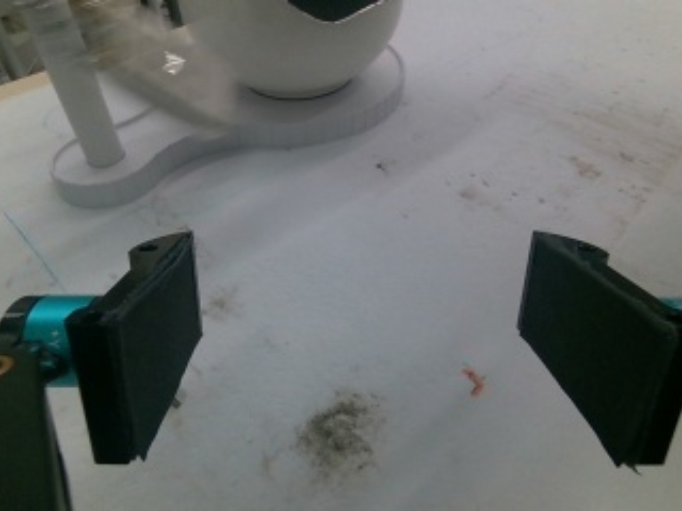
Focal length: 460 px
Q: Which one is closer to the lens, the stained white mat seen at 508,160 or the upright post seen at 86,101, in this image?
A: The upright post
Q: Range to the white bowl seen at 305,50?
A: Around 250 mm
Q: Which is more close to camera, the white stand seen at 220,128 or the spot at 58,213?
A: The spot at 58,213
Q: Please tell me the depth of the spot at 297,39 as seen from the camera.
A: Around 243 mm
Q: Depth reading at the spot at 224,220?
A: Around 236 mm
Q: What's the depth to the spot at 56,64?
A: Around 207 mm
